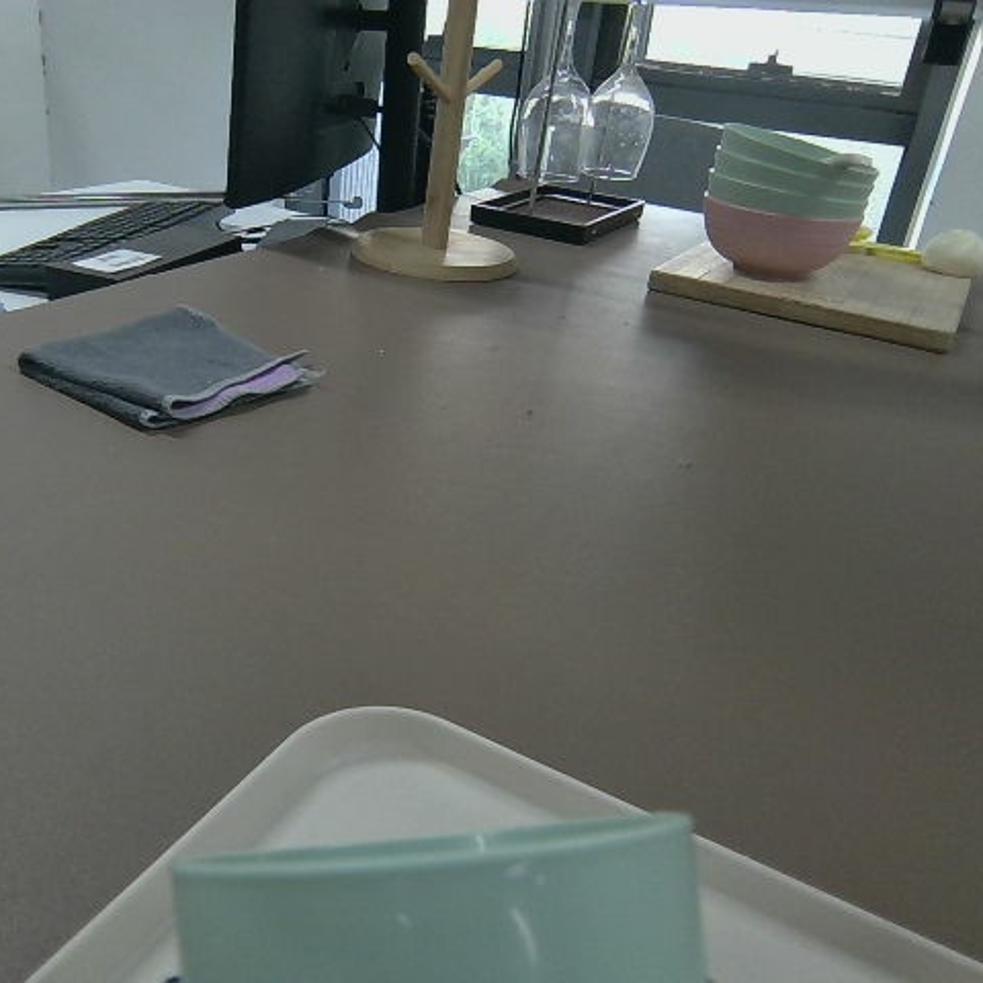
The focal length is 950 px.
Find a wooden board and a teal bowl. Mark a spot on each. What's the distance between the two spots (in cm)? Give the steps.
Wooden board: at (863, 295), depth ≈ 79.7 cm
Teal bowl: at (740, 193), depth ≈ 79.6 cm
Offset in the image plane ≈ 13.4 cm
Depth offset = 79.7 - 79.6 = 0.1 cm
Total distance = √(offset in the image plane² + depth offset²) = √(13.4² + 0.1²) = 13.4 cm
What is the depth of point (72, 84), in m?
2.152
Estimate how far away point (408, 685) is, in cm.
31.9
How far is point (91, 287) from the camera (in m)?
0.857
